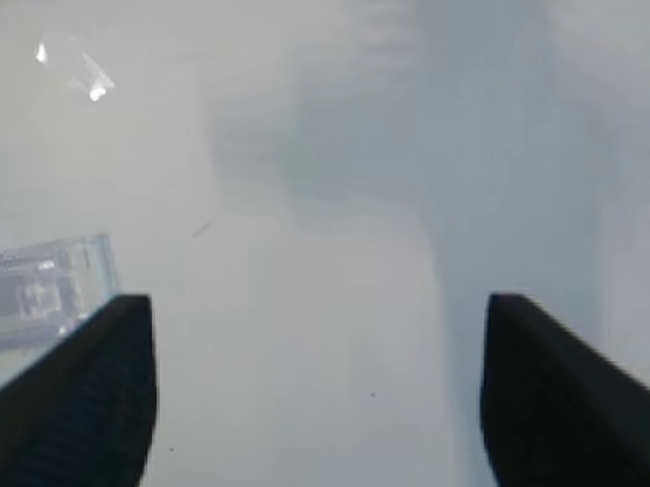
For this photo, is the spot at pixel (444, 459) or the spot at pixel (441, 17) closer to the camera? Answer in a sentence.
The spot at pixel (441, 17) is nearer the lens.
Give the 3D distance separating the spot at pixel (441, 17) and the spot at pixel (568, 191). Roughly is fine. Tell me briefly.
approx 8 centimetres
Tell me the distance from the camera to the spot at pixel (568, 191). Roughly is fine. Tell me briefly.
Approximately 28 centimetres.
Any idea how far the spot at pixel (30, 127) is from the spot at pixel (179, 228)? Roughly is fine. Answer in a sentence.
I'd say 6 centimetres.
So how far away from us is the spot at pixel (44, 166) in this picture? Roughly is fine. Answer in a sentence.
I'd say 27 centimetres.
